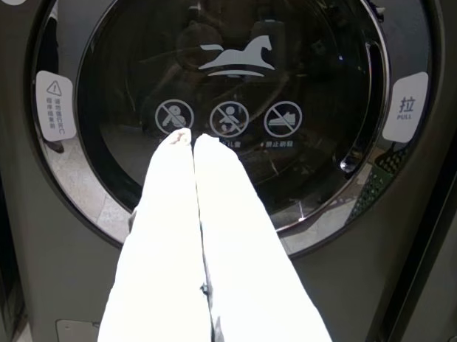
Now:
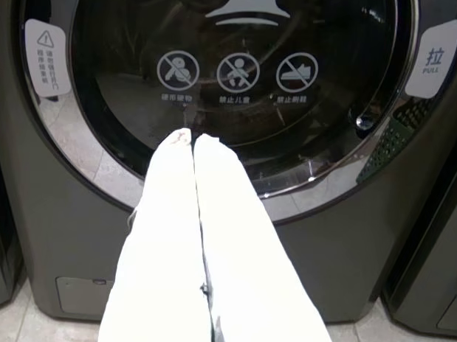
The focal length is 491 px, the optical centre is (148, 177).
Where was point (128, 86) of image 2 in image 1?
[129, 137]
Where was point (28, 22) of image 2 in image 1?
[39, 73]
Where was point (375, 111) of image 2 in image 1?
[357, 156]
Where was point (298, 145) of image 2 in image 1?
[288, 188]
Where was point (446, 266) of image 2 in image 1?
[437, 308]
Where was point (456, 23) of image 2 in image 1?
[423, 75]
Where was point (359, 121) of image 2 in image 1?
[343, 164]
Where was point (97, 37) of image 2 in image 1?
[101, 87]
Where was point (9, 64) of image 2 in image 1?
[21, 111]
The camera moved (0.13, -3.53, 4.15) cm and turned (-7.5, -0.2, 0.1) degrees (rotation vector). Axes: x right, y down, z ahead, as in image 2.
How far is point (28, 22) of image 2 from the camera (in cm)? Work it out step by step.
In image 1: (39, 73)
Lens distortion: small
With the camera's turn undone = (39, 73) rotated by (7.5, 0.2, -0.1) degrees = (37, 4)
Disparity in y = 4 - 22 = -18 px
Pixels from centre = 4 - 177 = -173 px
Depth = (focal length × move down - pixels from centre × move ahead) / disparity = (491 × (-3.53) - (-173) × 4.15) / (-18) = (-1733.23 - (-717.95)) / (-18) = -1015.28 / (-18) = 56.4 cm
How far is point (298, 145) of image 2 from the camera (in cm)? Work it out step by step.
In image 1: (288, 188)
Lens distortion: small
With the camera's turn undone = (288, 188) rotated by (7.5, 0.2, -0.1) degrees = (291, 123)
Disparity in y = 123 - 145 = -22 px
Pixels from centre = 123 - 177 = -54 px
Depth = (focal length × move down - pixels from centre × move ahead) / disparity = (491 × (-3.53) - (-54) × 4.15) / (-22) = (-1733.23 - (-224.1)) / (-22) = -1509.13 / (-22) = 68.6 cm
